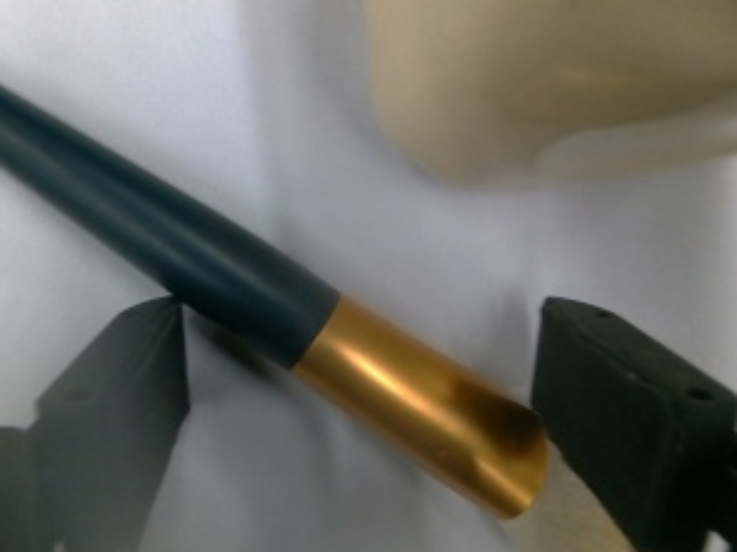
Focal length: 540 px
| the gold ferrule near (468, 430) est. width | 15 mm |
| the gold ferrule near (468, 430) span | 42 mm |
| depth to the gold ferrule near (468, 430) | 81 mm |
